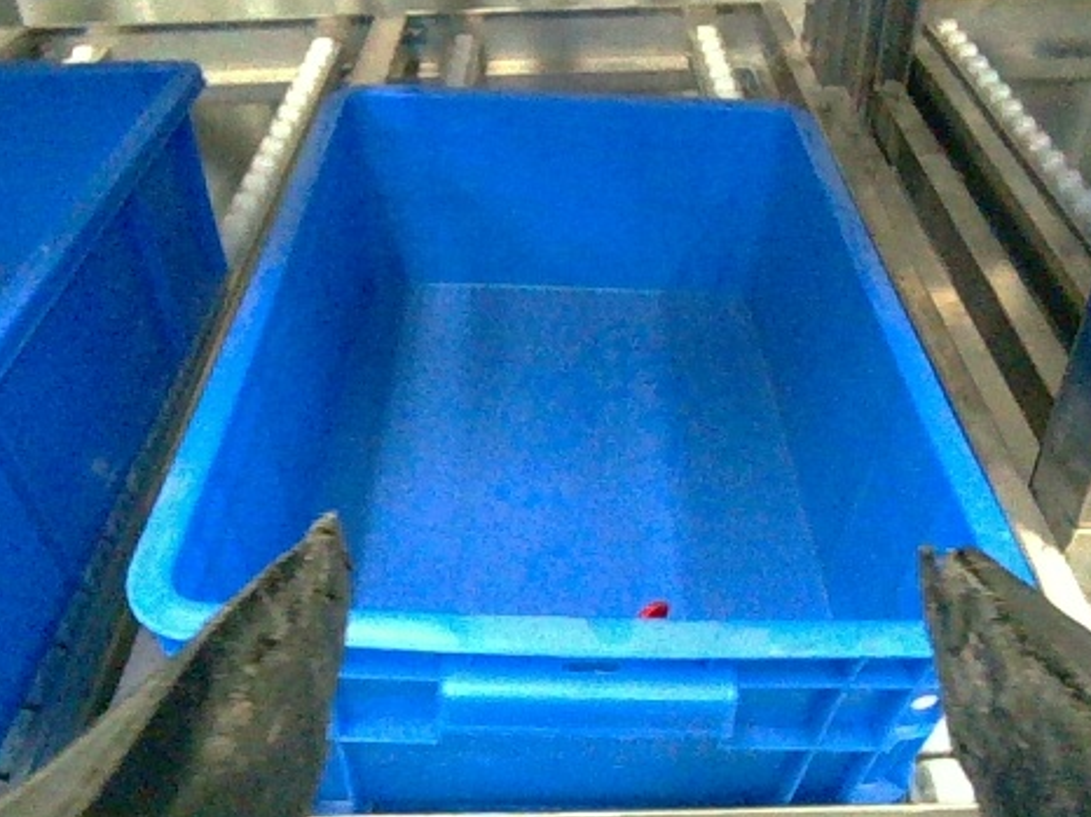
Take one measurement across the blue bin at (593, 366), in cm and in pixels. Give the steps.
True size ~ 33.9 cm
Edge pixels: (183, 449), (968, 449)
Size in pixels = 968 - 183 = 785 px
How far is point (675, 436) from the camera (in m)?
0.65
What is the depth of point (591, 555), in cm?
56.3
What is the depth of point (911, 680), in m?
0.35
